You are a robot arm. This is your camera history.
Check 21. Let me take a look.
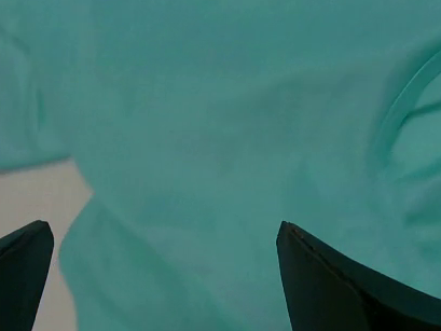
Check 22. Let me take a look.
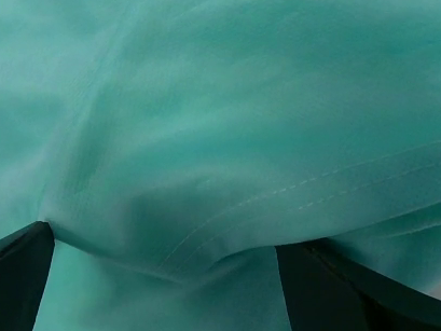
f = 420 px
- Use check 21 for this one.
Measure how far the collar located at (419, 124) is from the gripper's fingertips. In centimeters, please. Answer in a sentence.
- Distance from the claw tips to the collar located at (419, 124) is estimated at 18.9 centimetres.
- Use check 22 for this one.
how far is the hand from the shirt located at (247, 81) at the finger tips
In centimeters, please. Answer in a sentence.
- The distance from the fingertips to the shirt located at (247, 81) is 5.9 centimetres.
